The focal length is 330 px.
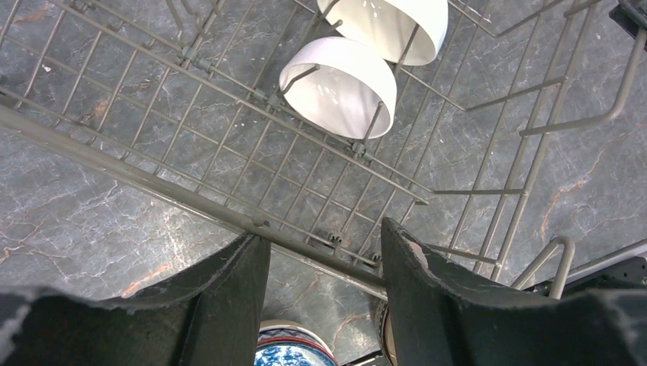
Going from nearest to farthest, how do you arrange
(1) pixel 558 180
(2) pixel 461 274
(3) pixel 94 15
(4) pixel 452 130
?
(2) pixel 461 274 < (3) pixel 94 15 < (4) pixel 452 130 < (1) pixel 558 180

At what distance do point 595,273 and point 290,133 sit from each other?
1.612ft

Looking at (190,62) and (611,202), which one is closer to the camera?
(190,62)

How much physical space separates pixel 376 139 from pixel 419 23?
157mm

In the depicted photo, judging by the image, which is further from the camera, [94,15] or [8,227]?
[94,15]

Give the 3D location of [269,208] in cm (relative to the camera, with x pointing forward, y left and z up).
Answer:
(36.0, 6.4, -2.6)

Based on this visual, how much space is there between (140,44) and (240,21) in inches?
4.11

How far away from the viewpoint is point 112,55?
1.059 feet

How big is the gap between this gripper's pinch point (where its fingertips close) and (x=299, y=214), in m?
0.222

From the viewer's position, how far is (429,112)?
0.418m

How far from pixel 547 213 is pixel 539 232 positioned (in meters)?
0.030

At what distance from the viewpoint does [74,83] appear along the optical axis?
31.3cm

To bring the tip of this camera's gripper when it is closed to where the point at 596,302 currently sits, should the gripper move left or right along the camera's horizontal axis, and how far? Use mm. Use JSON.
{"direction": "right", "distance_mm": 30}

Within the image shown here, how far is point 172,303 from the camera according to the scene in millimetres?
59

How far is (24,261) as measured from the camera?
298 mm

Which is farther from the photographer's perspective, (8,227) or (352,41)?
(8,227)

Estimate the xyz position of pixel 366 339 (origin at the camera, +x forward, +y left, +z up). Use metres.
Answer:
(0.385, -0.045, -0.182)

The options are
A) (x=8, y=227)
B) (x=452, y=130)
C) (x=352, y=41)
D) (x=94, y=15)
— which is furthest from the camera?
(x=452, y=130)

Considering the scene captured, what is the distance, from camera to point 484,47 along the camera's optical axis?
0.444m

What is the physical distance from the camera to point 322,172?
1.238 ft

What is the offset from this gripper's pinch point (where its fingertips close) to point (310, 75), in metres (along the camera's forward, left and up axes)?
(0.164, 0.015, 0.123)

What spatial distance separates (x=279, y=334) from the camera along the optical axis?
0.919ft

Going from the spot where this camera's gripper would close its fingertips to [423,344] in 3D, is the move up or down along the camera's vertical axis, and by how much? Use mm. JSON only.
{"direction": "down", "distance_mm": 22}

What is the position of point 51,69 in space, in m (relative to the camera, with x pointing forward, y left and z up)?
(0.309, 0.262, 0.109)

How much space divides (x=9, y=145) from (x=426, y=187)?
0.429 m

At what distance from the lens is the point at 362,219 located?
1.275ft

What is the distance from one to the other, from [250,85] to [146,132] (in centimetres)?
11.6
